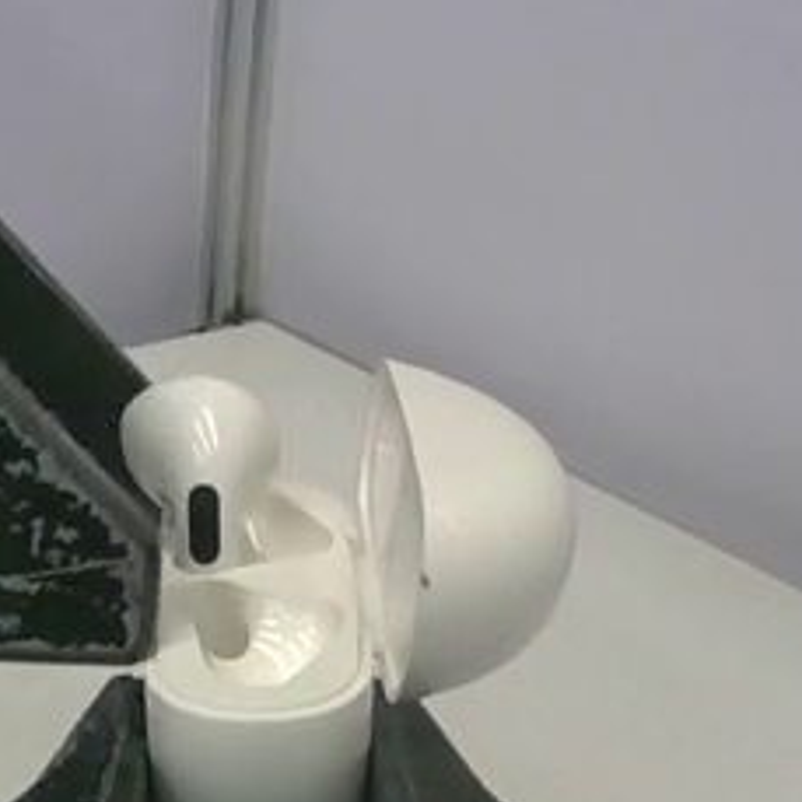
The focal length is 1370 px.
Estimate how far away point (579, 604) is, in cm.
61.1
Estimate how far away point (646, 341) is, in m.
0.703
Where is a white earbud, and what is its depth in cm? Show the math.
Position in the image: (197, 436)
Edges: (201, 379), (201, 572)
Size in pixels = 572 - 379 = 193 px
Actual size ~ 2.0 cm
Depth = focal length * actual size / size in pixels = 1370 * 2.0 / 193 = 14.2 cm
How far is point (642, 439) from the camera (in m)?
0.721
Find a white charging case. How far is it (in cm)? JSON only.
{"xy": [408, 593], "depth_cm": 11.7}
